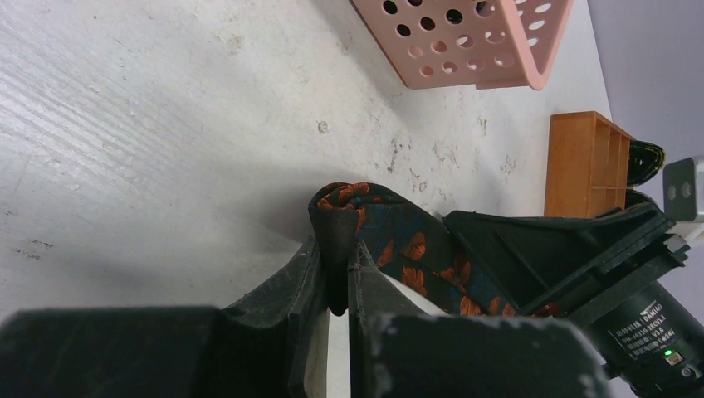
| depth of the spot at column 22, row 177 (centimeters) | 11 |
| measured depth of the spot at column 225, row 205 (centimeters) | 15 |
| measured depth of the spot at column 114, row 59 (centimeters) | 12 |
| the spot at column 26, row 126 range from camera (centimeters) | 11 |
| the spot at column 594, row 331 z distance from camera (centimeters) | 22 |
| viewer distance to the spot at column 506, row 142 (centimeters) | 36 |
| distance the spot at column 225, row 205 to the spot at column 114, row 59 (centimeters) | 7 |
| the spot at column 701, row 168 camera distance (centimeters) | 22 |
